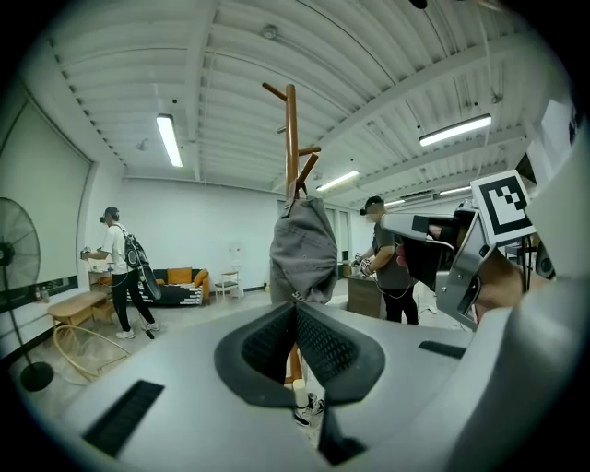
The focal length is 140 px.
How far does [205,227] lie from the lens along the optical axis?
156.28 inches

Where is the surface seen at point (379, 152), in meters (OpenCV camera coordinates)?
(2.208, -2.186, 3.054)

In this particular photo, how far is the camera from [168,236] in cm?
334.6

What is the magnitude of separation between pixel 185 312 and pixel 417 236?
13.444 feet

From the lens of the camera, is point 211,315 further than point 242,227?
No

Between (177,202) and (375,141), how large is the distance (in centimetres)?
575.5

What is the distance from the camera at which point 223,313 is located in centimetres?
278.6

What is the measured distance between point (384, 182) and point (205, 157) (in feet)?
19.64

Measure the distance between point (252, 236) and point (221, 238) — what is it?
1035mm

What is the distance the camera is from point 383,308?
1.88 metres

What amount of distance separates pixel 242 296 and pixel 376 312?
12.317 feet

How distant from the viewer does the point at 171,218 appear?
3.41 meters

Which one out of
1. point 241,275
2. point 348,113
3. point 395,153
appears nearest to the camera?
point 348,113

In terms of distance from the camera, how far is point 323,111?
77.55 inches

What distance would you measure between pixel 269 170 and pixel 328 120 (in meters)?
2.32

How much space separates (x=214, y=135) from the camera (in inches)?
91.02

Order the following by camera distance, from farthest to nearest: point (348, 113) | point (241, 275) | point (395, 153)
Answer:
point (241, 275), point (395, 153), point (348, 113)

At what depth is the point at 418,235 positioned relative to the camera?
170 mm

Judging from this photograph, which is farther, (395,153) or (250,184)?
(250,184)

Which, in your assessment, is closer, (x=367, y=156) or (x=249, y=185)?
(x=367, y=156)

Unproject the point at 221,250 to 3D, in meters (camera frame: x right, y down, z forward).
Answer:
(-2.399, 0.496, 4.198)

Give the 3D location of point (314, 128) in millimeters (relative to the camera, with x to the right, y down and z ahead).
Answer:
(384, -2157, 2410)

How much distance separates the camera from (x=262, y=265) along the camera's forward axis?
4906mm
